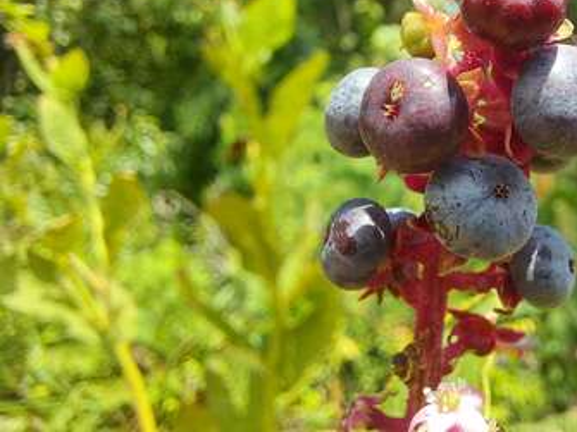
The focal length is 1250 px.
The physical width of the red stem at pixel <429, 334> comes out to 0.2 centimeters.
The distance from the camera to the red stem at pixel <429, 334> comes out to 10.3 centimeters.
